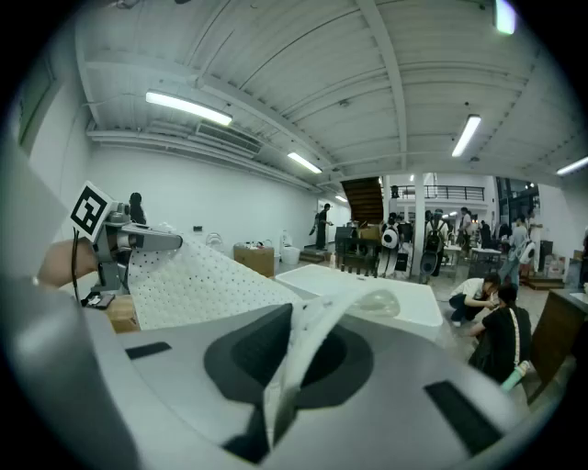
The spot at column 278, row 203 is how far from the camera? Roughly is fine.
That's 437 centimetres.
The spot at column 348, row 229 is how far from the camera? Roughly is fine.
That's 440 centimetres.
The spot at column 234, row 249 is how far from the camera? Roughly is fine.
That's 320 centimetres.
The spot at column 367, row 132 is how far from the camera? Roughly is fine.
That's 215 centimetres.
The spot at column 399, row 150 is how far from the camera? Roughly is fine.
That's 251 centimetres.
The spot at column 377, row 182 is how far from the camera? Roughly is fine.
That's 414 centimetres.
